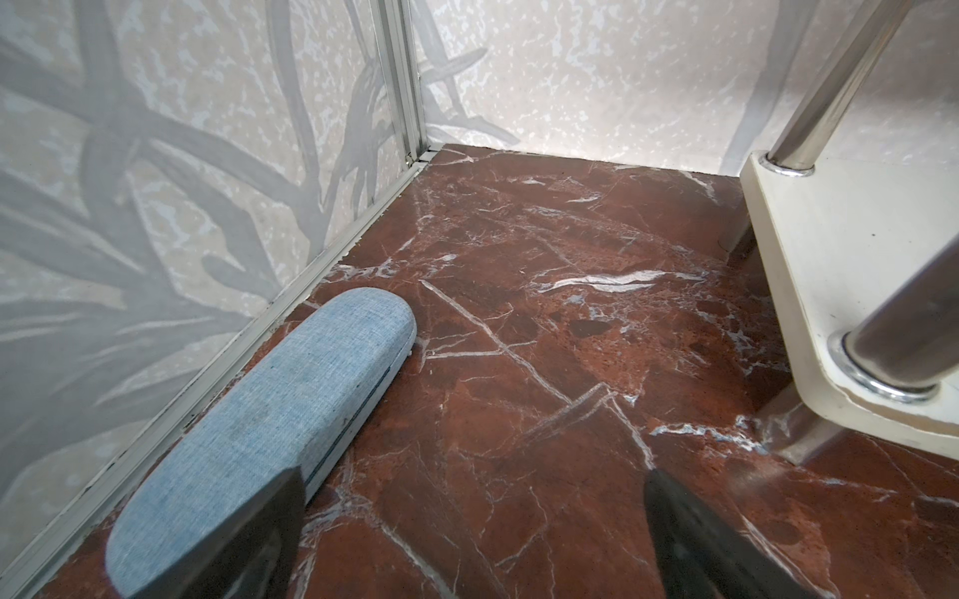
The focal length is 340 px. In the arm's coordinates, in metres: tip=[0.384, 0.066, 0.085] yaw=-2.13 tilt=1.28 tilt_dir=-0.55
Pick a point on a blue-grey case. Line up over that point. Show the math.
Blue-grey case: pixel (270, 415)
Spot straight below the gripper: (483, 559)
Offset right in the picture ≈ -0.096 m
Offset up in the picture ≈ 0.045 m
Picture right, in the arm's axes = (cos(yaw), sin(yaw)) = (cos(-2.13), sin(-2.13)) = (-0.531, -0.848)
Picture up, in the arm's axes = (-sin(yaw), cos(yaw)) = (0.848, -0.531)
Move = offset right * picture right + offset up * picture up = -0.096 * (-0.531, -0.848) + 0.045 * (0.848, -0.531) = (0.089, 0.058) m
Goal = tip + move = (0.384, 0.066) + (0.089, 0.058) = (0.473, 0.124) m
Length of the move = sqrt(0.089^2 + 0.058^2) = 0.106 m
Lined up before moving (within 0.02 m)? 0.106 >= 0.02, so no
